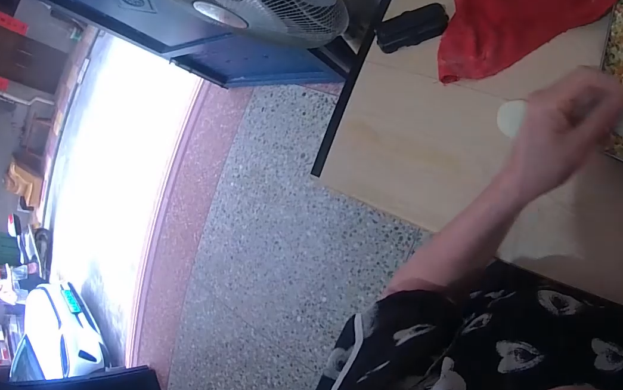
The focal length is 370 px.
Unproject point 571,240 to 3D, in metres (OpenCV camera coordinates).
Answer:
(0.304, 0.063, 0.355)

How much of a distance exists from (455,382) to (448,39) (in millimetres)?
415

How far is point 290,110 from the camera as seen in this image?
148.9 cm

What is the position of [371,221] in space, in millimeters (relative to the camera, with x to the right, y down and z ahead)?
(206, 94, 1270)

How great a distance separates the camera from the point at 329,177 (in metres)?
0.533

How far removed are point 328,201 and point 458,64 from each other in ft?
3.163

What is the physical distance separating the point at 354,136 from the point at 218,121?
4.293ft

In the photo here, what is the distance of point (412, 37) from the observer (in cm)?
46.7

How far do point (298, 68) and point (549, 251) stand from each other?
1.150 metres

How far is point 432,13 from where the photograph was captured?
45.1 centimetres

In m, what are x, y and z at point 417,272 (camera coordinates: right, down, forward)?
(0.111, 0.085, 0.378)

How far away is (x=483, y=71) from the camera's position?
41.6cm

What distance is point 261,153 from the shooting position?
5.062 feet

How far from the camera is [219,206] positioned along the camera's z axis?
1659 mm

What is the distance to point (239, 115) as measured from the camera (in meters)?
1.616

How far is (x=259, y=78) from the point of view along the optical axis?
5.011 ft
